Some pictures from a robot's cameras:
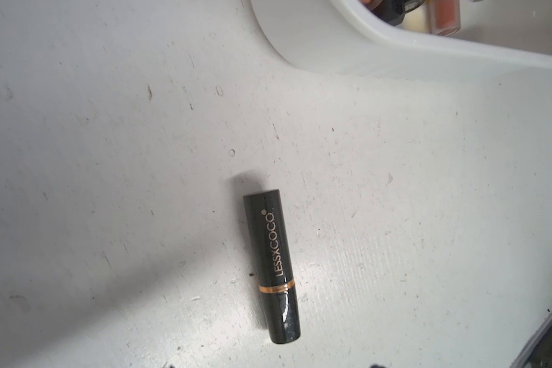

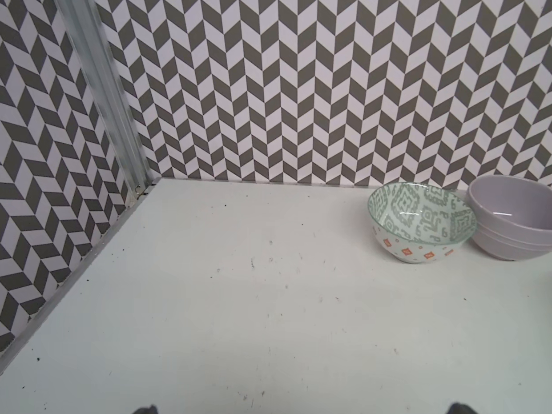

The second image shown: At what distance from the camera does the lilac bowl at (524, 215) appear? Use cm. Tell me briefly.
The lilac bowl at (524, 215) lies at roughly 39.8 cm from the camera.
